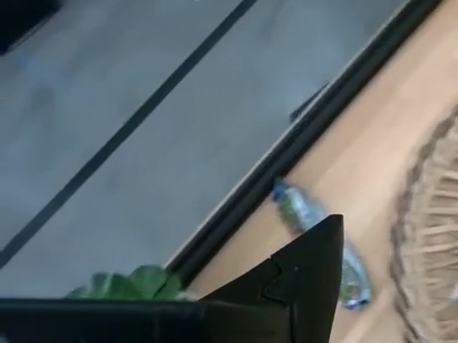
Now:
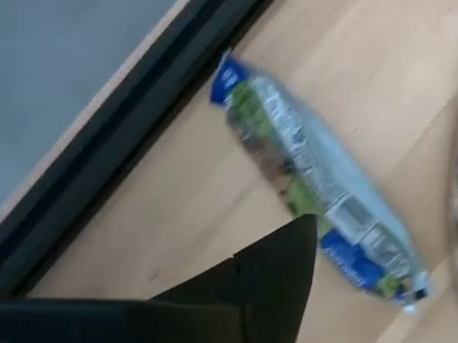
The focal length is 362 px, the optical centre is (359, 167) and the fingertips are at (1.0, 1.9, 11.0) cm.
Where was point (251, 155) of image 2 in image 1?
[285, 225]
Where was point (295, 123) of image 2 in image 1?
[308, 209]
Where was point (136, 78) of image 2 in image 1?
[239, 191]
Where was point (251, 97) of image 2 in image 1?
[287, 198]
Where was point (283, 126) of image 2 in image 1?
[301, 210]
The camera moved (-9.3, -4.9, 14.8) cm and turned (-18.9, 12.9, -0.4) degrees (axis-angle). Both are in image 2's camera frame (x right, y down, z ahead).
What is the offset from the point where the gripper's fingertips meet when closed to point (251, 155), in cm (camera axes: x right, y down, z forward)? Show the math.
In image 1: (285, 225)
Lens distortion: small
Without the rotation = (285, 225) rotated by (18.9, -12.9, 0.4) degrees = (193, 103)
Disparity in x = 193 - 251 = -58 px
Pixels from centre = 193 - 359 = -166 px
Depth = (focal length · move right - pixels from centre · move ahead) / disparity = (362 · (-9.3) - (-166) · 14.8) / (-58) = (-3366.6 - (-2456.8)) / (-58) = -909.8 / (-58) = 15.7 cm
Right of the camera = (x - centre x) · depth / focal length = (251 - 359) · 15.7 / 362 = -4.7 cm
Down from the camera = (y - centre y) · depth / focal length = (155 - 167) · 15.7 / 362 = -0.5 cm
Offset = (right, down, depth) - fingertips = (-4.7, -0.5, 15.7) - (1.0, 1.9, 11.0) = (-5.7, -2.4, 4.7) cm
If I closed now, would that point be between the fingertips? no
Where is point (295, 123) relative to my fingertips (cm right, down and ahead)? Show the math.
In image 1: (308, 209)
Lens distortion: small
Without the rotation = (308, 209) rotated by (18.9, -12.9, 0.4) degrees = (218, 86)
Disparity in x = 218 - 295 = -77 px
Pixels from centre = 218 - 359 = -141 px
Depth = (focal length · move right - pixels from centre · move ahead) / disparity = (362 · (-9.3) - (-141) · 14.8) / (-77) = (-3366.6 - (-2086.8)) / (-77) = -1279.8 / (-77) = 16.6 cm
Right of the camera = (x - centre x) · depth / focal length = (295 - 359) · 16.6 / 362 = -2.9 cm
Down from the camera = (y - centre y) · depth / focal length = (123 - 167) · 16.6 / 362 = -2.0 cm
Offset = (right, down, depth) - fingertips = (-2.9, -2.0, 16.6) - (1.0, 1.9, 11.0) = (-3.9, -3.9, 5.6) cm
If I closed now, would that point be between the fingertips? no
